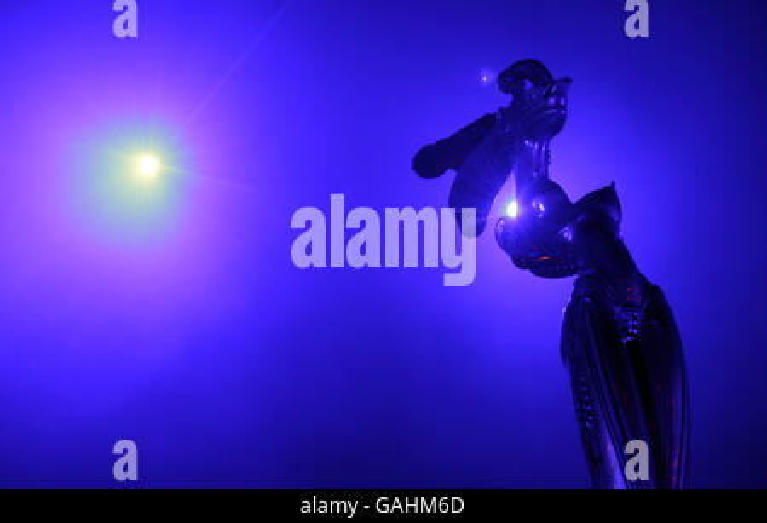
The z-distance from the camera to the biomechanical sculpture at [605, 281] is 285.0 centimetres.
